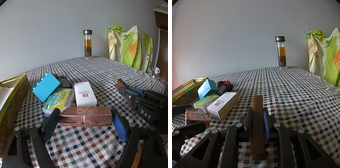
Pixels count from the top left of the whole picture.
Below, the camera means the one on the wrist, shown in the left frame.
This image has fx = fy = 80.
So how far away from us is the spot at (57, 49) in this picture?
A: 98.2 cm B: 47.7 cm
B
Depth reading at the spot at (70, 141)?
A: 4.7 cm B: 22.4 cm C: 10.3 cm
C
How far back from the lens is the checked tablecloth @ (87, 141)?
A: 10.4 cm B: 6.4 cm
A
Distance to the spot at (121, 53) exceeds distance to the spot at (59, 110) by how much?
A: 56.0 cm B: 30.2 cm C: 103.7 cm
A
Camera distance of the copper tin @ (84, 116)?
A: 9.0 cm B: 4.3 cm
A
